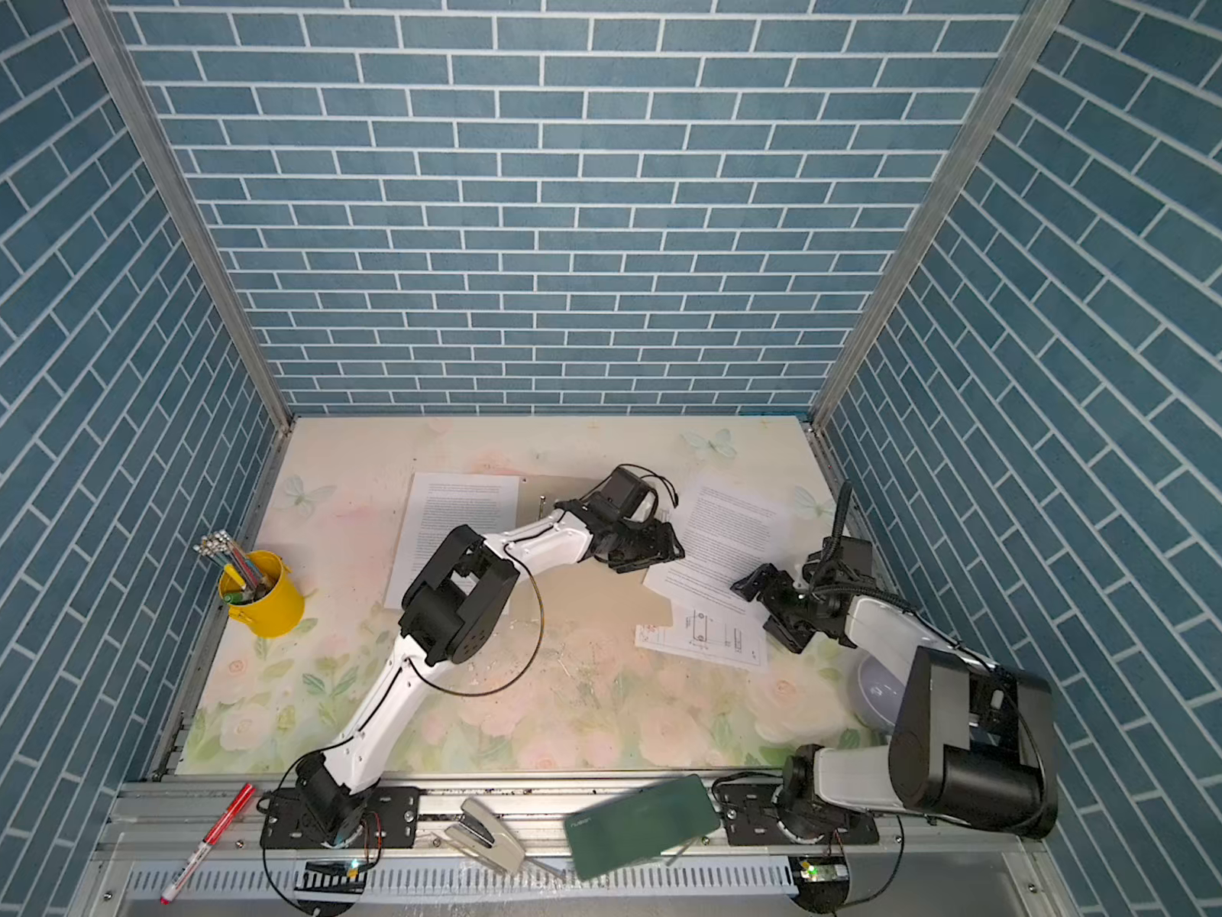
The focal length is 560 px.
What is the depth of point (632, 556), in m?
0.90
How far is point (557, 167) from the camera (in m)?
0.87
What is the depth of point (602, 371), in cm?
119.5
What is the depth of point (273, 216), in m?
0.93
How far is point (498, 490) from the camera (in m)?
1.11
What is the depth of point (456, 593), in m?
0.63
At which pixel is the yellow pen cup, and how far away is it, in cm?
(259, 589), 83.9 cm
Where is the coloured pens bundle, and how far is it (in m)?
(221, 545), 0.828 m
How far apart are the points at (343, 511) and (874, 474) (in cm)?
103.4
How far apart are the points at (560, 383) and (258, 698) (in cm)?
80.3
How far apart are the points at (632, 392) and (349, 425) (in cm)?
63.1
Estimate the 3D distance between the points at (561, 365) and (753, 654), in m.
0.65
